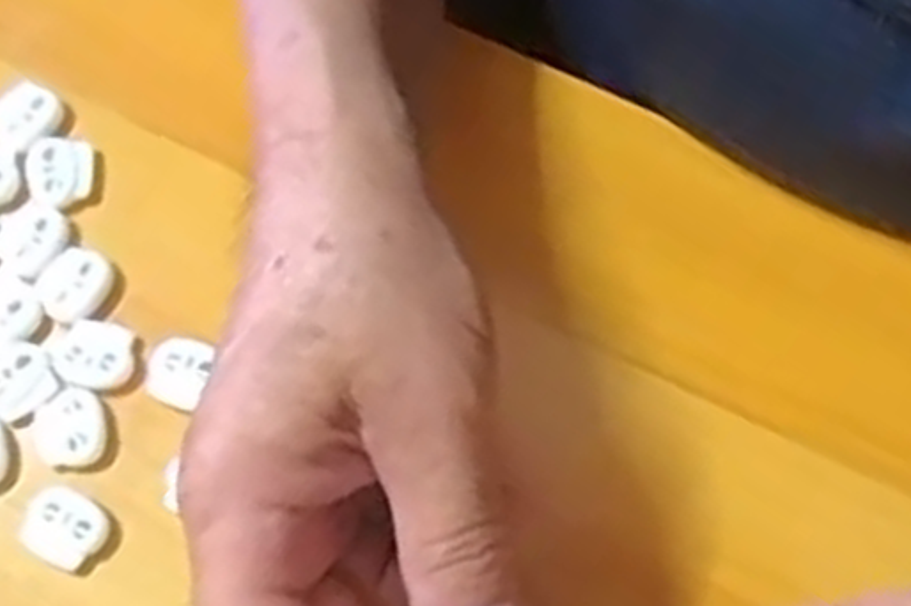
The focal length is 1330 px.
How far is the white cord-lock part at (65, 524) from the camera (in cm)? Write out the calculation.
Endpoints: (28, 503), (99, 553)
Real size ≈ 2.3 cm
Size in the image = √((99 − 28)² + (553 − 503)²) = 87 px
Distance from the camera = focal length × real size / size in the image = 1330 × 2.3 / 87 = 35.2 cm
